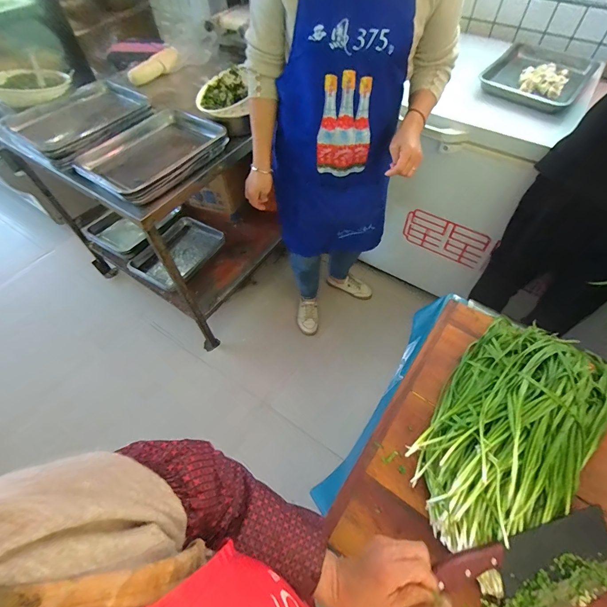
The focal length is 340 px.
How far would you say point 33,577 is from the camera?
0.514 ft

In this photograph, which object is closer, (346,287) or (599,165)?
(599,165)

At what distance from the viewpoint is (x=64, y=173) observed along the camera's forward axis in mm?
1083

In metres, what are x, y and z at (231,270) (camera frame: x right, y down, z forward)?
(-0.326, -0.150, 1.524)

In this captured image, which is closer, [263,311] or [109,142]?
[109,142]

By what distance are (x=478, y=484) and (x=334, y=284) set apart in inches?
47.28

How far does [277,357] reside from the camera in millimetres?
1675

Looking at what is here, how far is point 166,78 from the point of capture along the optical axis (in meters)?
1.389

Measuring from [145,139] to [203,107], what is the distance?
0.238 m

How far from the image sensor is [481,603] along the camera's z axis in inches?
17.95

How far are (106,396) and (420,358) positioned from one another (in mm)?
1515

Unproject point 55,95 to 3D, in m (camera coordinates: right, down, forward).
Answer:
(-0.895, -0.755, 1.216)

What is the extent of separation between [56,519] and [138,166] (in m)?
1.194

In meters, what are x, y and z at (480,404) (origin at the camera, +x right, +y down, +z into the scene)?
(0.291, 0.165, 0.548)

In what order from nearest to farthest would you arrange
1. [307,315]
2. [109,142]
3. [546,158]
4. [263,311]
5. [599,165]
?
[599,165] < [546,158] < [109,142] < [307,315] < [263,311]

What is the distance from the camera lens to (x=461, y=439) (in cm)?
52.8

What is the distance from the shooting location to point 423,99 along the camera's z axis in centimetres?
78.7

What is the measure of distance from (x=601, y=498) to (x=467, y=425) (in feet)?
0.808

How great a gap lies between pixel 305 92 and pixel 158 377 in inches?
54.24

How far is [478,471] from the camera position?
48.7cm

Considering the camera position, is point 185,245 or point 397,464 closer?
point 397,464

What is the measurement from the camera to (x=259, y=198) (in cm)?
97.3

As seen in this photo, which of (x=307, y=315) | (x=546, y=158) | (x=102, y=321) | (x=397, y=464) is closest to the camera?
(x=397, y=464)
